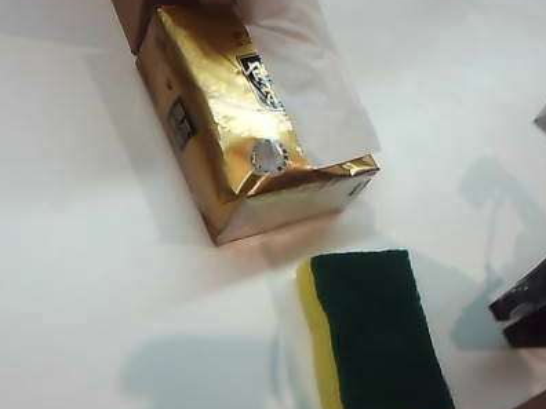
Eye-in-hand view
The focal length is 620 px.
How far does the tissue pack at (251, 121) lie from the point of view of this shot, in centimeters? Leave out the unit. 35.3
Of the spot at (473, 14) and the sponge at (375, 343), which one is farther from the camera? spot at (473, 14)
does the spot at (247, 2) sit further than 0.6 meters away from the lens No
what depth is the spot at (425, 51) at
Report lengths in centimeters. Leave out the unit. 53.1
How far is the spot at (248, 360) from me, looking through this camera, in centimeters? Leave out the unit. 35.3
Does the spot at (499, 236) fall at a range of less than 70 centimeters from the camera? Yes
